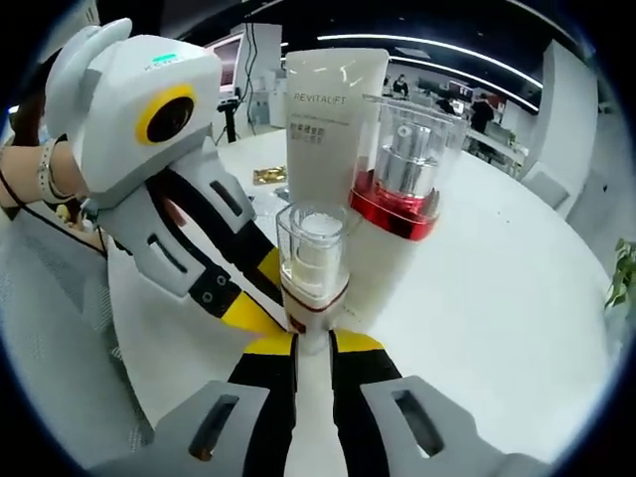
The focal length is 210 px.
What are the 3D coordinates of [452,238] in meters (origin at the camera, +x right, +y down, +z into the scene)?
(0.203, 0.000, 0.262)

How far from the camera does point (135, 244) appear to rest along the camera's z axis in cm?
7.6

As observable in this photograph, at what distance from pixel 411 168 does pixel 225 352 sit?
0.179 m

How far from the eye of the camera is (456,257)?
9.18 inches

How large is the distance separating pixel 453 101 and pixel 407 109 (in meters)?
5.174

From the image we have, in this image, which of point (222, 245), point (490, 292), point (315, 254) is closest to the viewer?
point (315, 254)

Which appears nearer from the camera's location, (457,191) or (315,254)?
(315,254)

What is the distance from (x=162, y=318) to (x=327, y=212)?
19.3 centimetres

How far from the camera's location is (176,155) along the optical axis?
8.9cm

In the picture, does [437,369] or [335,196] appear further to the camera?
[437,369]

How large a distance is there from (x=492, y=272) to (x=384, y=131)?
0.913 feet

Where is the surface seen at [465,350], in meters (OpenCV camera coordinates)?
(0.145, 0.107, 0.142)

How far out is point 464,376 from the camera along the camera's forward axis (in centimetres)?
12.3

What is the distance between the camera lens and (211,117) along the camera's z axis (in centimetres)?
8.5

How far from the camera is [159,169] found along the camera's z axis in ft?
0.283

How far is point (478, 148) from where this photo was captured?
223.9 centimetres

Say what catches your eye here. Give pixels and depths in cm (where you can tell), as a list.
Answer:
- wide white table [518,267]
- computer monitor [225,53]
- red-collared bottle [402,174]: 7.1 cm

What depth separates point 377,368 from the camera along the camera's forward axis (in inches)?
2.67
